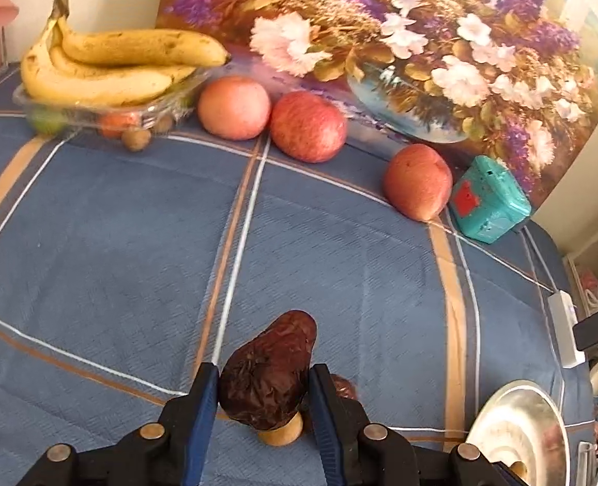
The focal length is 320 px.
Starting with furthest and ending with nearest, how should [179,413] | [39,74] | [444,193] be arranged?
1. [444,193]
2. [39,74]
3. [179,413]

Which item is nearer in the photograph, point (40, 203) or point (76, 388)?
point (76, 388)

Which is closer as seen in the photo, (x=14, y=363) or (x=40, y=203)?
(x=14, y=363)

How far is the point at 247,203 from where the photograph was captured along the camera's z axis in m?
0.259

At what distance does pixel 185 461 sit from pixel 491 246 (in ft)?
1.420

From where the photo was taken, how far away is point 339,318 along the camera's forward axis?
8.96 inches

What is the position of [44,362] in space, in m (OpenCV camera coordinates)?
(-0.154, 0.068, 0.137)

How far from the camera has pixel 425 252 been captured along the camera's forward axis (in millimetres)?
302

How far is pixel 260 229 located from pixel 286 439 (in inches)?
6.07

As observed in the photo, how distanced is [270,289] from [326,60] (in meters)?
0.256

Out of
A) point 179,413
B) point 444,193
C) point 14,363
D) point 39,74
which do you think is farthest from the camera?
point 444,193

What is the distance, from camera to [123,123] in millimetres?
235

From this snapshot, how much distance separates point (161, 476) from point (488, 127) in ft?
1.474

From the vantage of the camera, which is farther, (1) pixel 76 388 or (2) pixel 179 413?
(1) pixel 76 388

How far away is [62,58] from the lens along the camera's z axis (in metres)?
0.215

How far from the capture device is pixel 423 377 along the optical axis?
0.736ft

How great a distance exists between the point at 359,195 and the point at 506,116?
24.0 centimetres

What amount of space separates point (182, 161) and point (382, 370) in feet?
0.794

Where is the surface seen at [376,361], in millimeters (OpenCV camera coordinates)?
(59, 85, 218)

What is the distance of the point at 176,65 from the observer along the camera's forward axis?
0.804 ft

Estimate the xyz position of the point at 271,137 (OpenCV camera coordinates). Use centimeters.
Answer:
(-2.7, -11.5, 32.8)

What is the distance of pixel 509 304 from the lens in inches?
12.53

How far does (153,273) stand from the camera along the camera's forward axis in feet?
0.652
